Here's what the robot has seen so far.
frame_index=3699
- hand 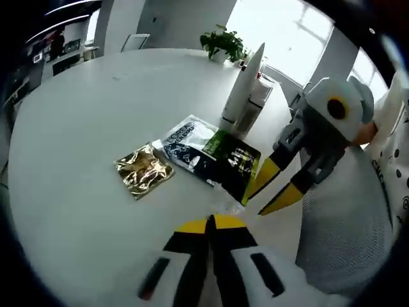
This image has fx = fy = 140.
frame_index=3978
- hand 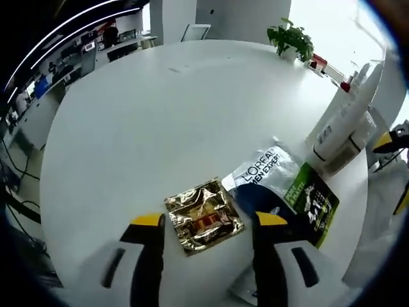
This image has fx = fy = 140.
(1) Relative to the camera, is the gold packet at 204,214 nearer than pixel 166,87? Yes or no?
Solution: yes
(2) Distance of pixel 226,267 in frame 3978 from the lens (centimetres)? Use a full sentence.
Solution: The distance from the camera to pixel 226,267 in frame 3978 is 9.2 centimeters.
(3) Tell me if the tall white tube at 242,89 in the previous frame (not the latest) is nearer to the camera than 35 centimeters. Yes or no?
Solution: yes
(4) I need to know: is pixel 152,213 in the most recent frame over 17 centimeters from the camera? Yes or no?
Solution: no
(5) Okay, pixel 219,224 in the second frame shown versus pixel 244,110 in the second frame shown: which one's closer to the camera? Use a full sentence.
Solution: In the comparison between pixel 219,224 in the second frame shown and pixel 244,110 in the second frame shown, the closer to the camera is pixel 219,224 in the second frame shown.
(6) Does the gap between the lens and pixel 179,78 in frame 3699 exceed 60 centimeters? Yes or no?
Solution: no
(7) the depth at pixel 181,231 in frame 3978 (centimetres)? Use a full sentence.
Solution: The depth of pixel 181,231 in frame 3978 is 11.1 centimeters.
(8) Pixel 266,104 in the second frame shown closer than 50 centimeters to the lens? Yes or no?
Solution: yes
